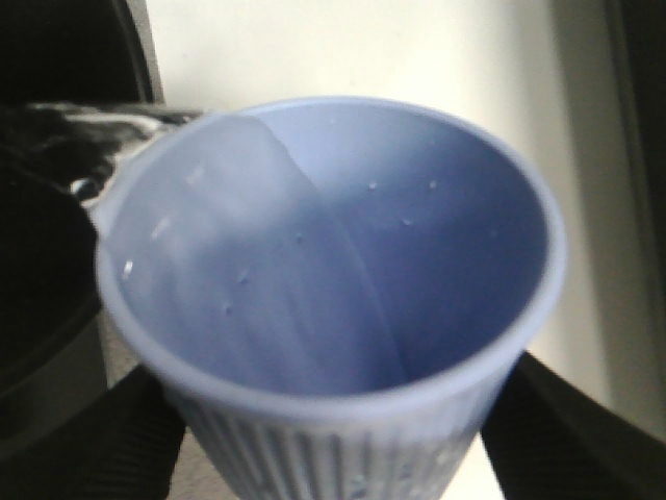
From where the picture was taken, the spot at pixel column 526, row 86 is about 32.3 centimetres away.
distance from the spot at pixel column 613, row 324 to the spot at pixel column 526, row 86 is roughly 15.8 centimetres
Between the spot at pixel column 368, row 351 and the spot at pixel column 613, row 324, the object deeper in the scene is the spot at pixel column 613, row 324.
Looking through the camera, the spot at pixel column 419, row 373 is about 14.7 centimetres away.
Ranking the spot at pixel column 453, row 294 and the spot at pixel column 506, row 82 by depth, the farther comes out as the spot at pixel column 506, row 82.
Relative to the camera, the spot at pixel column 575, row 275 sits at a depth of 32.7 centimetres.
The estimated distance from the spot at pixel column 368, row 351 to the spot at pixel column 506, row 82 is 24.0 centimetres.
